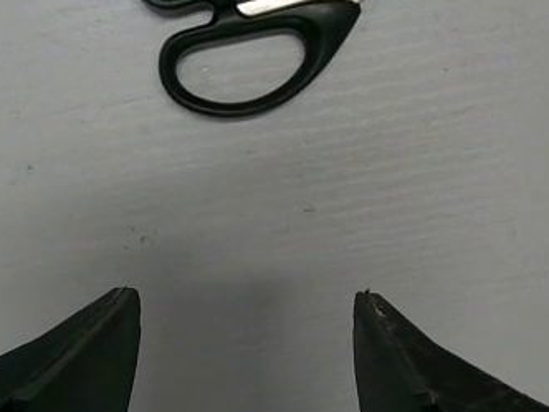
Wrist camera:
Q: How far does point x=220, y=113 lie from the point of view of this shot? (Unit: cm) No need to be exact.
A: 20 cm
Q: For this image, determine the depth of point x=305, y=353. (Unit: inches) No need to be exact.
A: 9 in
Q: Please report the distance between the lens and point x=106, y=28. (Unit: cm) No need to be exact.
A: 20 cm
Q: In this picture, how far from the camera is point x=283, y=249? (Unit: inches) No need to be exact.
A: 9 in
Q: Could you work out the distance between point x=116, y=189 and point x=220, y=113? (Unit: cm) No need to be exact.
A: 4 cm
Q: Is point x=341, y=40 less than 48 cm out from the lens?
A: Yes
